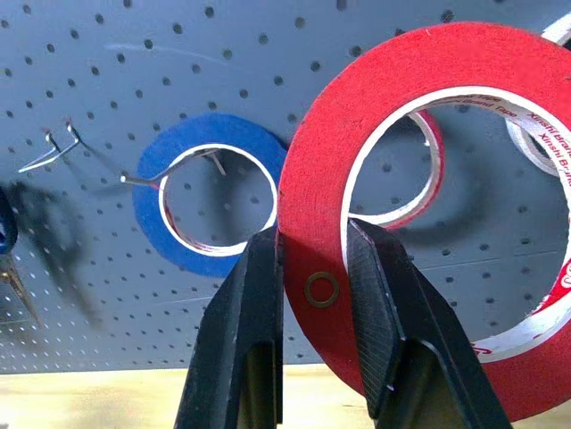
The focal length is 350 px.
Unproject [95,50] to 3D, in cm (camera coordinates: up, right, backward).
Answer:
(10.4, -11.9, -22.3)

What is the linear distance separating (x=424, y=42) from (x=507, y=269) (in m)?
0.21

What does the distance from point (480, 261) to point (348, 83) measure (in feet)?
0.67

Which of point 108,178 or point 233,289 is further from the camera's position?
point 108,178

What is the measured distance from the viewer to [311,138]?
93 millimetres

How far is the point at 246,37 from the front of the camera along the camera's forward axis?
0.20 metres

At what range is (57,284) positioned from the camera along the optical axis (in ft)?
1.16

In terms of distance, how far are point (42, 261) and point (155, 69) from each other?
0.24m

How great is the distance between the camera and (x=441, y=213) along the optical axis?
0.23 m

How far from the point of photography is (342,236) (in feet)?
0.30

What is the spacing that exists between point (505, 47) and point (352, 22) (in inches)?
4.42

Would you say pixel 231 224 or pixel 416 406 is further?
pixel 231 224

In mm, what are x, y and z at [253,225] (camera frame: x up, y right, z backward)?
(-9, -20, -258)

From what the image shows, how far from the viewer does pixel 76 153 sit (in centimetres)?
26.4

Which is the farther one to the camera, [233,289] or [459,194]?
[459,194]

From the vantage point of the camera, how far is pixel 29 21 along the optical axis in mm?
225

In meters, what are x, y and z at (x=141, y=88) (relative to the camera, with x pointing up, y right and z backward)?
(0.080, -0.091, -0.227)

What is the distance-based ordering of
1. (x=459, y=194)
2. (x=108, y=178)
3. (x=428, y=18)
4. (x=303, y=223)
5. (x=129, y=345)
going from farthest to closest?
(x=129, y=345) > (x=108, y=178) > (x=459, y=194) > (x=428, y=18) > (x=303, y=223)

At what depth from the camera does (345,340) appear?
93mm

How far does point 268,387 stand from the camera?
2.41 inches

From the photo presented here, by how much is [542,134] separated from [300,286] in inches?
3.25

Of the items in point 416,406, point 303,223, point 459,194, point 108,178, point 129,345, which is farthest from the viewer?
point 129,345

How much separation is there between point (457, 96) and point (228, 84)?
15.0 centimetres
